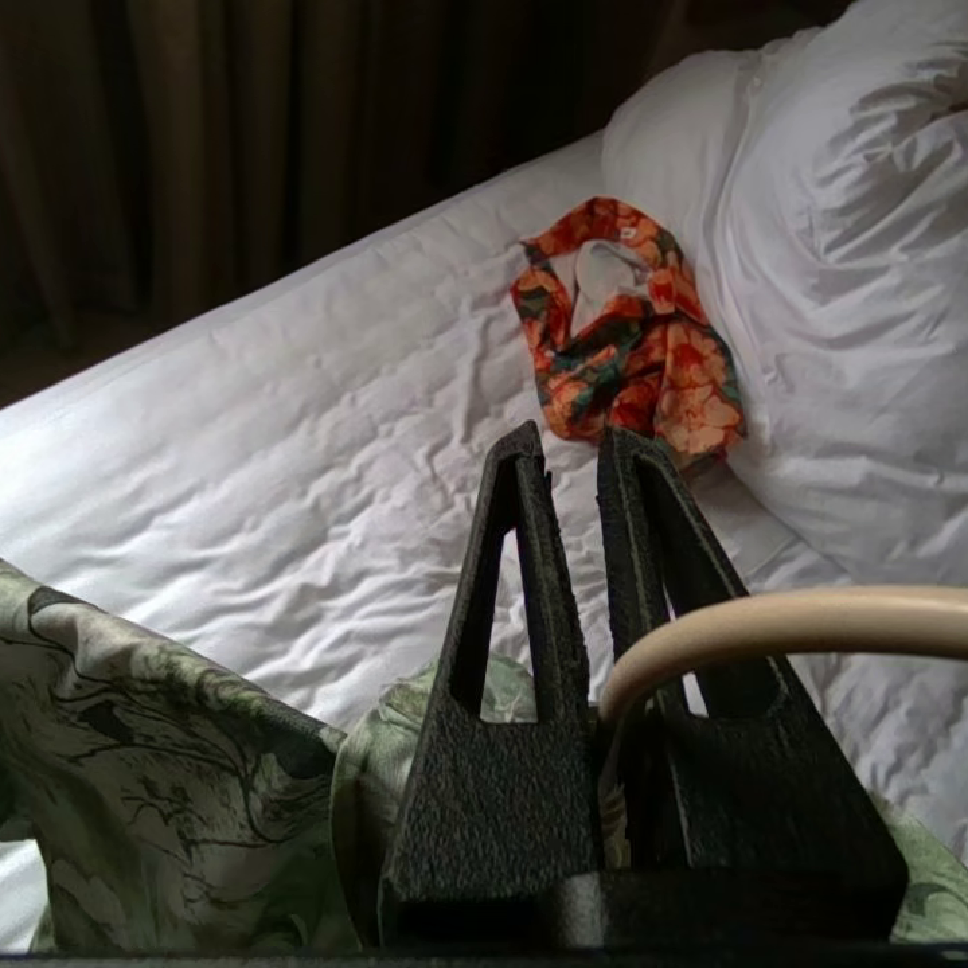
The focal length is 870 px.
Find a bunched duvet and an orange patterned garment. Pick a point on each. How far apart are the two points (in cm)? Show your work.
Bunched duvet: at (963, 324), depth ≈ 90.9 cm
Orange patterned garment: at (628, 331), depth ≈ 104.1 cm
Offset across the image ≈ 33.7 cm
Depth offset = 104.1 - 90.9 = 13.2 cm
Distance = sqrt(offset across the image^2 + depth offset^2) = sqrt(33.7^2 + 13.2^2) = 36.2 cm
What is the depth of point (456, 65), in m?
1.950
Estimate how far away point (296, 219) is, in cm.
190.7
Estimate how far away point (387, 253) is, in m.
1.201
